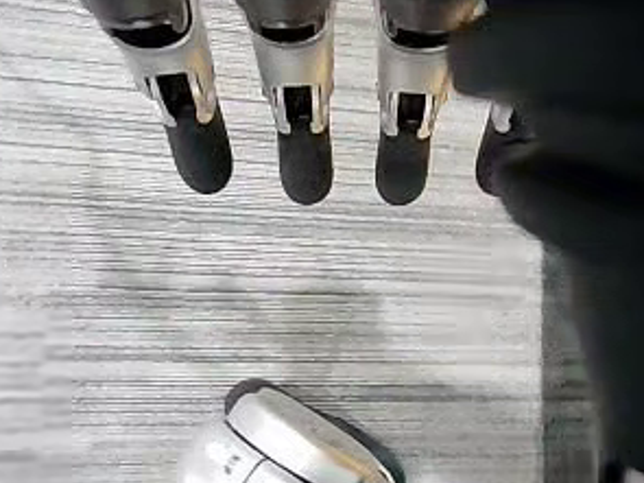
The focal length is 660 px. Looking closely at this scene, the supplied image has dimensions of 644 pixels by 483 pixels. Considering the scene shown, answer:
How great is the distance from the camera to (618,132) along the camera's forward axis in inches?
1.97

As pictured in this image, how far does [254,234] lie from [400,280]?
138mm

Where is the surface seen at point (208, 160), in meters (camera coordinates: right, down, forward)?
(-0.031, -0.022, 0.184)

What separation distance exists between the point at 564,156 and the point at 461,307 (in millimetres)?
560

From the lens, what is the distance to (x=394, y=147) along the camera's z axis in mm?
177

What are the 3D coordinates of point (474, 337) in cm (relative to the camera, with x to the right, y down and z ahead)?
(14.4, 9.1, 59.6)

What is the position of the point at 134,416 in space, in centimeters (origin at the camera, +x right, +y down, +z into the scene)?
(-15.4, 14.5, 54.2)

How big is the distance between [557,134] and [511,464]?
0.587 meters

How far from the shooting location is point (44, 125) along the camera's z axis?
579 mm

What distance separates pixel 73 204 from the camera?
22.40 inches

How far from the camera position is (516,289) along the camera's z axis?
61.2cm

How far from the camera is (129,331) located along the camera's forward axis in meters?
0.554

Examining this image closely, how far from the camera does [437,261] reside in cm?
60.5

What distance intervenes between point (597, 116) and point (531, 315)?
0.591m

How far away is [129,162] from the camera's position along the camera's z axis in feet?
1.910

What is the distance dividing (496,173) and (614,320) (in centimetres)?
2.0

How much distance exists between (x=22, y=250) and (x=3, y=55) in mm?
166

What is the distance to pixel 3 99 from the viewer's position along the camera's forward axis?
57.9 cm
